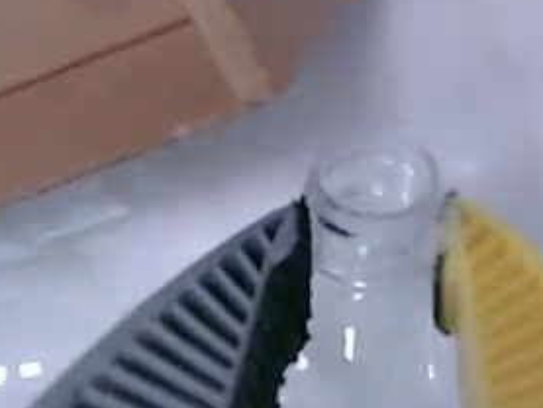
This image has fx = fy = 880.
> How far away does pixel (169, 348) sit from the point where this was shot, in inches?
The depth of pixel (169, 348) is 4.1 inches.
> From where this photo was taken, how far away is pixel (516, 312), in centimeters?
The distance between the lens and pixel (516, 312) is 11.0 centimeters.
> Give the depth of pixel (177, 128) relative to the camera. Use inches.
In this image, the depth of pixel (177, 128) is roughly 4.7 inches.
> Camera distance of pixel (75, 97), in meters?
Pixel (75, 97) lies at roughly 0.161 meters from the camera.
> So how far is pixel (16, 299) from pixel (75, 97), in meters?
Measured in 3D, the distance from pixel (16, 299) to pixel (75, 97) is 0.084 meters.
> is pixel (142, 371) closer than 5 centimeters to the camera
no
